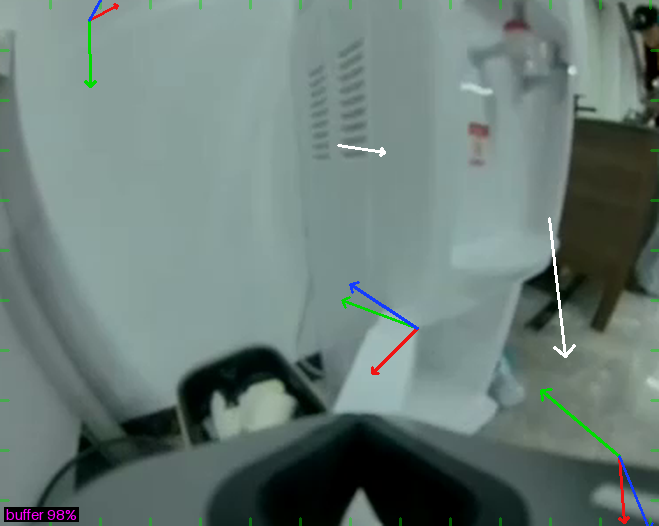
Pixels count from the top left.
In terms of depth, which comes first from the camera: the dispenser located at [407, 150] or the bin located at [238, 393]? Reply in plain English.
The dispenser is nearer the lens.
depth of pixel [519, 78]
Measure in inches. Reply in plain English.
Roughly 8.9in.
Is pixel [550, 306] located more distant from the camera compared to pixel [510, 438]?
Yes
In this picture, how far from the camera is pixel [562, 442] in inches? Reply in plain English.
I'd say 15.8in.
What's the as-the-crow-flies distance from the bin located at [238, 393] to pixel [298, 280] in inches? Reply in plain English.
I get 9.6in.
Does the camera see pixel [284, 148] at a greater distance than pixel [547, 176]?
Yes
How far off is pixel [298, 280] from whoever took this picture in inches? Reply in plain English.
Roughly 21.1in.
